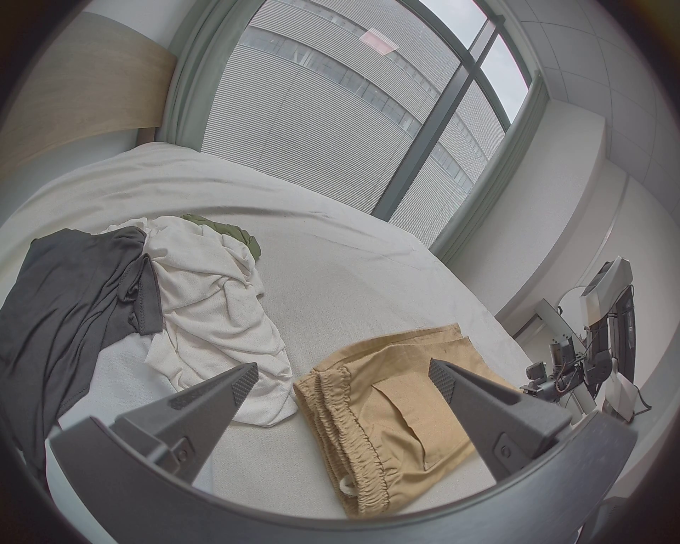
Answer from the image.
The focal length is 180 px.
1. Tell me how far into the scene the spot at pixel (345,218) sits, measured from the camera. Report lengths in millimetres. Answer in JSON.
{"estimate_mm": 847}
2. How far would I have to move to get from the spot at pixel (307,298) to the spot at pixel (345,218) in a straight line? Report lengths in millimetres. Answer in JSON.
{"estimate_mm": 618}
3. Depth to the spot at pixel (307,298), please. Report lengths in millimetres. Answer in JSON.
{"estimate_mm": 312}
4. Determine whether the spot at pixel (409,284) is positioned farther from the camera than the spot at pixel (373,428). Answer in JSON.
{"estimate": true}
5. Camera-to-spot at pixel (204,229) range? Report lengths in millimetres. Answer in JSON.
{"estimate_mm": 249}
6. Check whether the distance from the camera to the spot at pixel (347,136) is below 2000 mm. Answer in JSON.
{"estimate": true}
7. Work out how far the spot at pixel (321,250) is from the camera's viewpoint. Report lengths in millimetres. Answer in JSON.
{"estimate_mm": 464}
